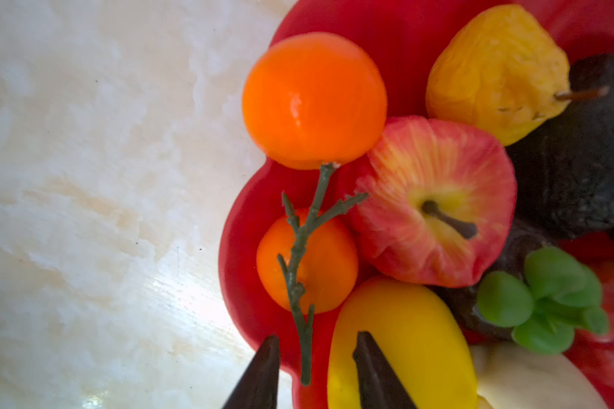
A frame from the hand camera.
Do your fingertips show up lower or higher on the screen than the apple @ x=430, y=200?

lower

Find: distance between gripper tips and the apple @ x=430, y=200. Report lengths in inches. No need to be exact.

3 in

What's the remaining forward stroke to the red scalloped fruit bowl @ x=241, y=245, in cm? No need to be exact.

2 cm

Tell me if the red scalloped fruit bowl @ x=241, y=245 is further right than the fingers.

no

